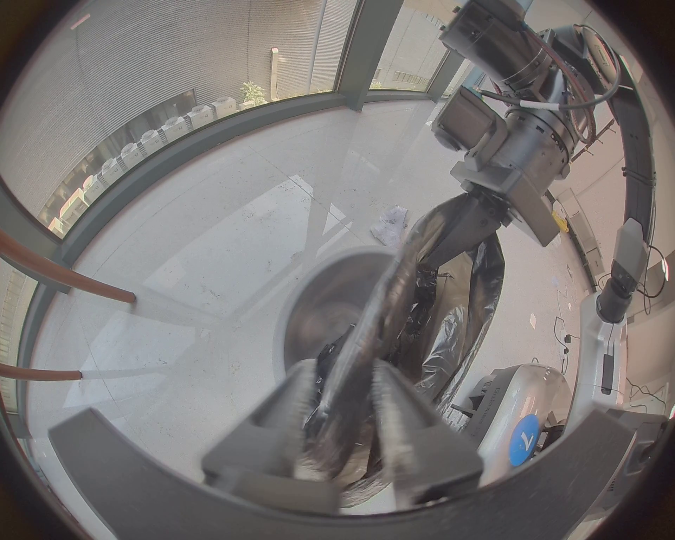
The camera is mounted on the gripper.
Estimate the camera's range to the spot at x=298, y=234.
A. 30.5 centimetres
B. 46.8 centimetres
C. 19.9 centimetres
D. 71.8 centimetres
B
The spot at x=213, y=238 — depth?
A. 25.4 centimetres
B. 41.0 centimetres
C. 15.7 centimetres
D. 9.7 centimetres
B
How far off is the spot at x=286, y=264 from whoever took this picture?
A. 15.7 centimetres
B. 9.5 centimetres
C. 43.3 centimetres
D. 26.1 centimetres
C
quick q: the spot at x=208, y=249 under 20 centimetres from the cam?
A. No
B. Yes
A
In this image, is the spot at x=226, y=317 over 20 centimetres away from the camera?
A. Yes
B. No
A
